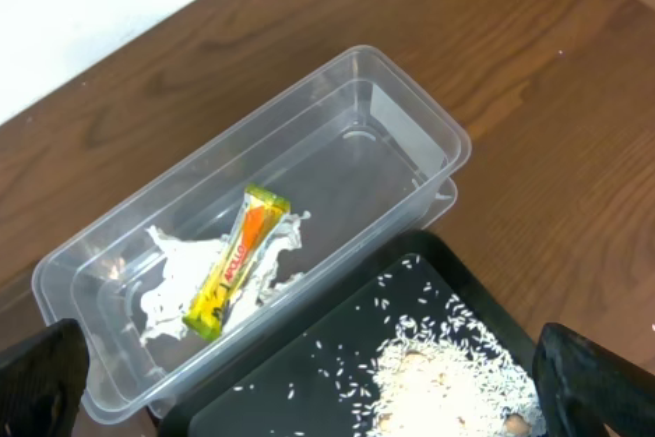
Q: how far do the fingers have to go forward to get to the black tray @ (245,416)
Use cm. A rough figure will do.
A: Looks like 19 centimeters.
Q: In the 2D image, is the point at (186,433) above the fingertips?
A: No.
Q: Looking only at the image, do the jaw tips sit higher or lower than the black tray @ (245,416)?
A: The jaw tips are higher in the image.
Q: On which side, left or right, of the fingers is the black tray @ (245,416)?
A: Left, as far as I can tell.
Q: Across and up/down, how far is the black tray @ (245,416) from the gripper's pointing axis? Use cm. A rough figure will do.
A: It's 5 centimeters left and 24 centimeters down.
